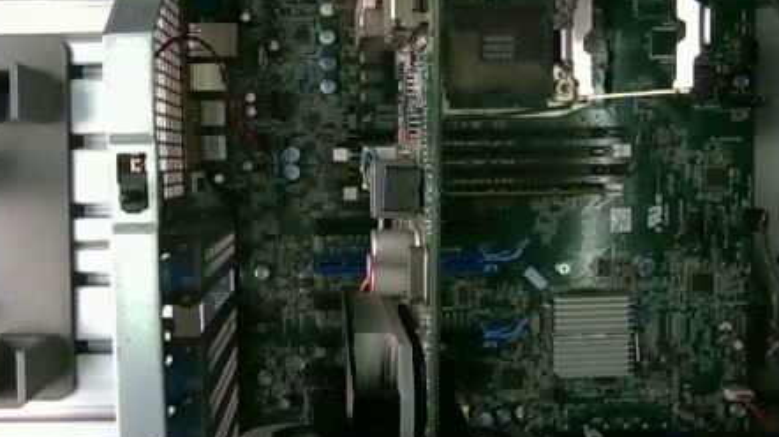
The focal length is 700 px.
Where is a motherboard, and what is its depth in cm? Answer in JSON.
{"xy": [586, 222], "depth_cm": 37.9}
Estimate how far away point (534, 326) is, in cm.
38.0
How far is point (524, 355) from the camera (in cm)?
38.1
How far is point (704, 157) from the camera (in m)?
0.38
